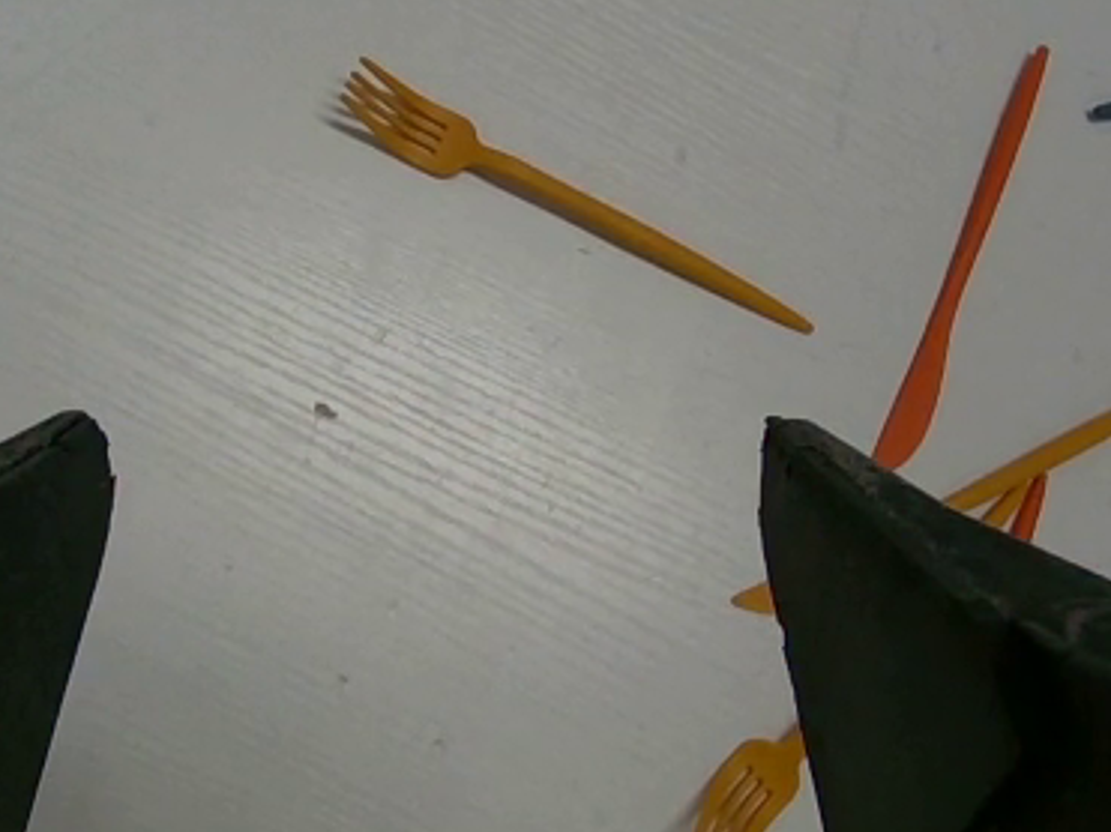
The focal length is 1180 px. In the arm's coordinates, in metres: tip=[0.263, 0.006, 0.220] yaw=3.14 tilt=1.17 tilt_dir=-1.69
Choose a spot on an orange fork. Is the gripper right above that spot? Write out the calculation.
Orange fork: at (555, 190)
Where the gripper would land: (263, 553)
Offset right in the image ≈ 0.089 m
Offset up in the image ≈ 0.119 m
Image right, in the arm's axes = (cos(yaw), sin(yaw)) = (cos(3.14), sin(3.14)) = (-1.000, 0.002)
Image up, in the arm's axes = (-sin(yaw), cos(yaw)) = (-0.002, -1.000)
Move = offset right × image right + offset up × image up = 0.089 × (-1.000, 0.002) + 0.119 × (-0.002, -1.000) = (-0.089, -0.119) m
Target = tip + move = (0.263, 0.006) + (-0.089, -0.119) = (0.174, -0.113) m
Distance to move = √((-0.089)² + (-0.119)²) = 0.149 m
Lined up (within 0.02 m)? 0.149 ≥ 0.02, so no
